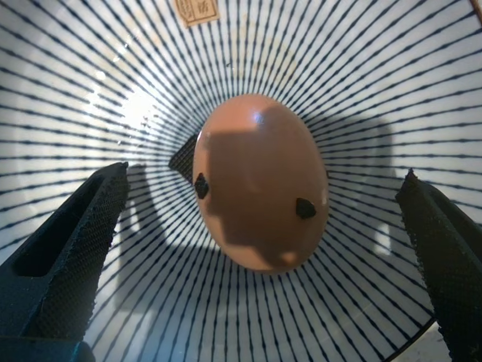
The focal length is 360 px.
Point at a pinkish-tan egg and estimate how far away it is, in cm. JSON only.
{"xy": [256, 138], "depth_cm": 10.2}
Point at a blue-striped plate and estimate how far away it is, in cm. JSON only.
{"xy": [42, 82], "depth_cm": 12.2}
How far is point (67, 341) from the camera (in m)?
0.060
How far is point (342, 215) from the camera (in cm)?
14.7
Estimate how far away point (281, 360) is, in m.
0.140
